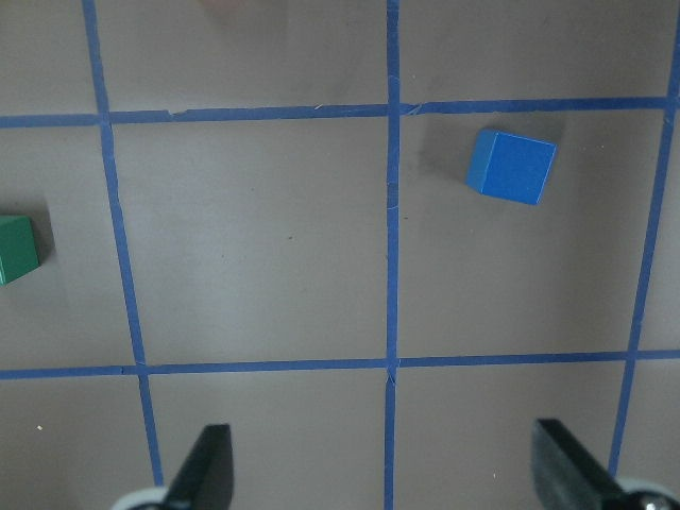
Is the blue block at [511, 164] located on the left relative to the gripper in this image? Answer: no
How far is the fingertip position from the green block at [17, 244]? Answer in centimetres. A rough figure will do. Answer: 40 centimetres from the fingertips.
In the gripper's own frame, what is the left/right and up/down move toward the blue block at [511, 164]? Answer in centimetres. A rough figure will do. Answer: The in-plane displacement from the gripper axis to the blue block at [511, 164] amounts to 12 centimetres to the right and 10 centimetres up.
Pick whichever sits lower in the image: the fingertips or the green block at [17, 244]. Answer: The fingertips are lower in the image.
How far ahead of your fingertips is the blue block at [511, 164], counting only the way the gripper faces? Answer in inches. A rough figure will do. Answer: Approximately 9 inches.
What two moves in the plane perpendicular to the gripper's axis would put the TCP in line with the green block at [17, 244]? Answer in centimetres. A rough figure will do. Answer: The gripper should go 29 centimetres to the left and 4 centimetres up.
